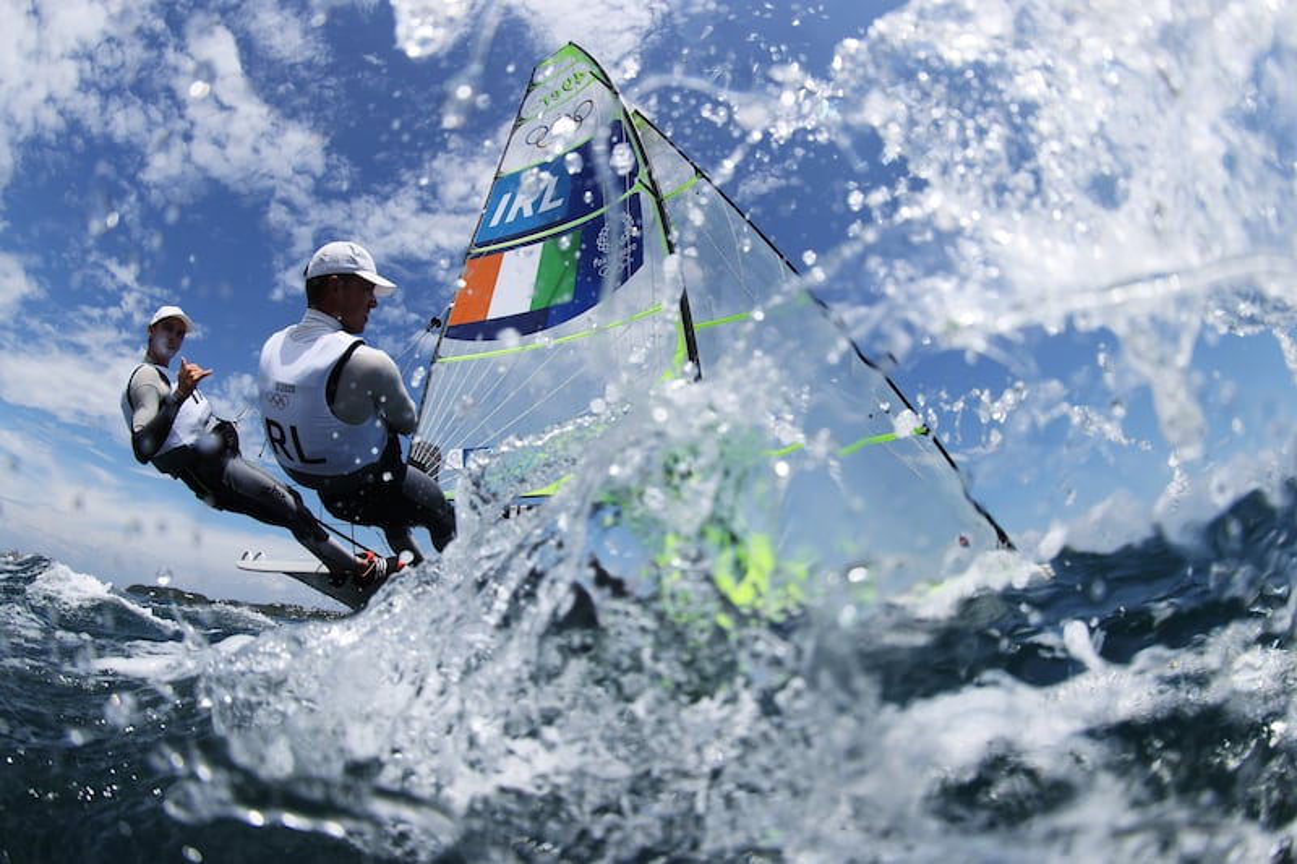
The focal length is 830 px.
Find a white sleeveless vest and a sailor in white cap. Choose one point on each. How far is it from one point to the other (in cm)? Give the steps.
White sleeveless vest: at (310, 407), depth ≈ 265.1 cm
Sailor in white cap: at (349, 409), depth ≈ 262.3 cm
Offset in the image plane ≈ 13.5 cm
Depth offset = 265.1 − 262.3 = 2.8 cm
Distance = √(offset in the image plane² + depth offset²) = √(13.5² + 2.8²) = 13.8 cm
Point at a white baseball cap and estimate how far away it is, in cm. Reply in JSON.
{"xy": [347, 265], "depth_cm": 280.4}
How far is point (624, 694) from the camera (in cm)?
178.1
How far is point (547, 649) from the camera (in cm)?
185.0
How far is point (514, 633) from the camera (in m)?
1.875
